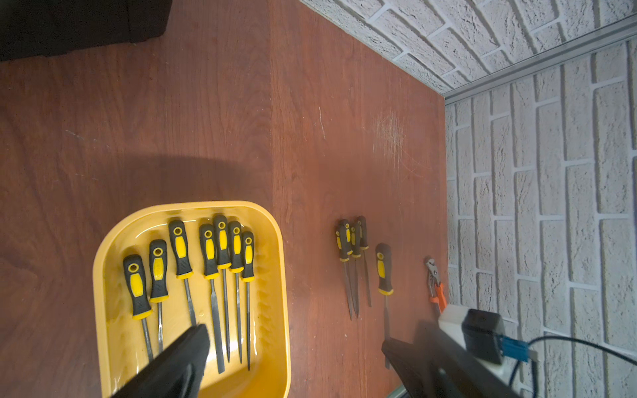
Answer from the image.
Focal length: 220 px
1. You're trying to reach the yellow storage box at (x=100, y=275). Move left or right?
left
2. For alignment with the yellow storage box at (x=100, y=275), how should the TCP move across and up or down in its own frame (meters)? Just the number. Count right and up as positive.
-0.167, -0.037
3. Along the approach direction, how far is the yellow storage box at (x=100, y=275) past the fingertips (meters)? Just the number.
0.069
